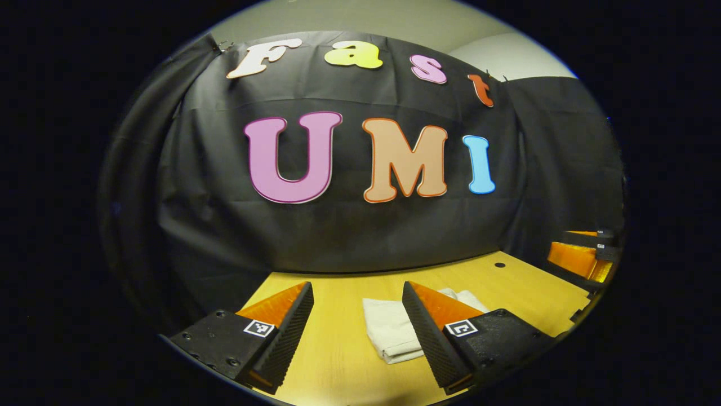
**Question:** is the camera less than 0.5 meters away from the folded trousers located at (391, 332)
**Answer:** yes

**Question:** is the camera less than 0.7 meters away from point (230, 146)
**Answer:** yes

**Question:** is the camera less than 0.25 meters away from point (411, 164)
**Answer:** no

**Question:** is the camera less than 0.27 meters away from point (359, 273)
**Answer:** no

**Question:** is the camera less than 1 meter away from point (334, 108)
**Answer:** yes

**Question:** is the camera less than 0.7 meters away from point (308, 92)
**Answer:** yes

